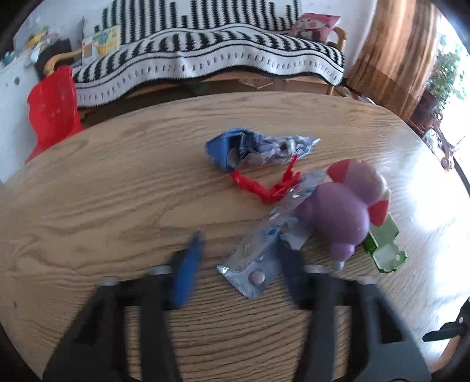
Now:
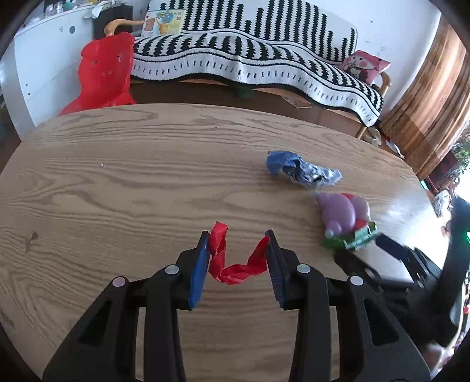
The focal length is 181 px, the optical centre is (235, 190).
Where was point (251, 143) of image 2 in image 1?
[187, 136]
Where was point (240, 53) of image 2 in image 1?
[179, 48]
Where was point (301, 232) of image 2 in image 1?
hidden
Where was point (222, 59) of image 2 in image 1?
[162, 60]
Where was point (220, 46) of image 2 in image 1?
[158, 48]
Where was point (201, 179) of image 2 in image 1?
[130, 204]
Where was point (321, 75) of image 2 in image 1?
[270, 46]
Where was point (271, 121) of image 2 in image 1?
[213, 103]
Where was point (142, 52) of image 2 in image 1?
[83, 80]
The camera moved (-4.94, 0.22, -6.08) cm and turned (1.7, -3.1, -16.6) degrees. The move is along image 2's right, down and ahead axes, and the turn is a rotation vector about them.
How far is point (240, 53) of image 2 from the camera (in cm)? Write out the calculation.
Match in image 1: (179, 48)
Lens distortion: too large to triangulate
Depth by eye ≈ 63.7 cm
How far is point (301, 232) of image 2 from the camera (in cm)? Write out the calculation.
Match in image 1: hidden, so can't triangulate
Depth by eye ≈ 19.4 cm
